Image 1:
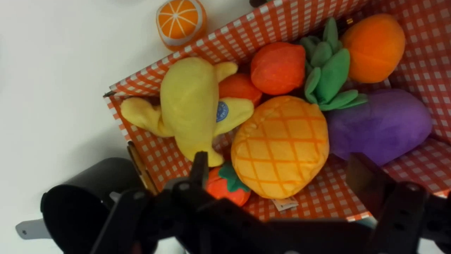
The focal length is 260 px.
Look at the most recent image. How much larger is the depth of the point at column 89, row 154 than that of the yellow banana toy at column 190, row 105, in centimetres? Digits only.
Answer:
15.8
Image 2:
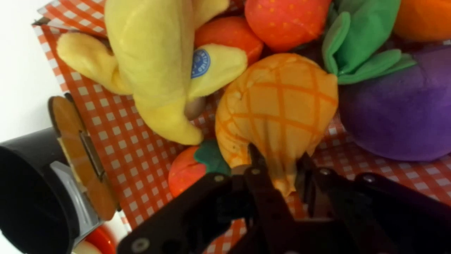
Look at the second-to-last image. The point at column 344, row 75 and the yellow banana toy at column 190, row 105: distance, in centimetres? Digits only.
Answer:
13.2
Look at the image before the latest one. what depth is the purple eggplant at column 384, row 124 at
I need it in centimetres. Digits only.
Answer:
21.0
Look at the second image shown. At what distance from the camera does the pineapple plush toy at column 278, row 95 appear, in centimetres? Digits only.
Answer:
15.4
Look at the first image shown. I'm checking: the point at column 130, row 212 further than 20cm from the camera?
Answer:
no
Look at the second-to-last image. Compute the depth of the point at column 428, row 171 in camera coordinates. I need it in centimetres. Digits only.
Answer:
20.3
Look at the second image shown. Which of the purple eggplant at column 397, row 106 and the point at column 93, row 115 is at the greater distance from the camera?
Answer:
point at column 93, row 115
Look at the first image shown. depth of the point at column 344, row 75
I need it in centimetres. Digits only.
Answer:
21.8
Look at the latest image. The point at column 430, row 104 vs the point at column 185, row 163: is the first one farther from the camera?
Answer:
no
